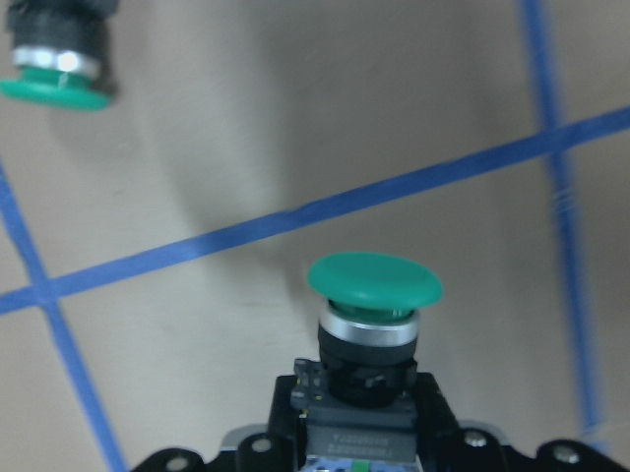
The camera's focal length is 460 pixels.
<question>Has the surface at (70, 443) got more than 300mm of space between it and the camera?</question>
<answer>no</answer>
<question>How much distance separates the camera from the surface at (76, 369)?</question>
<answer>22.6cm</answer>
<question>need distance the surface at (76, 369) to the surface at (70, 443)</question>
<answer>4.3cm</answer>
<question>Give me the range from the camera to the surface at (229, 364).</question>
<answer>22.7cm</answer>
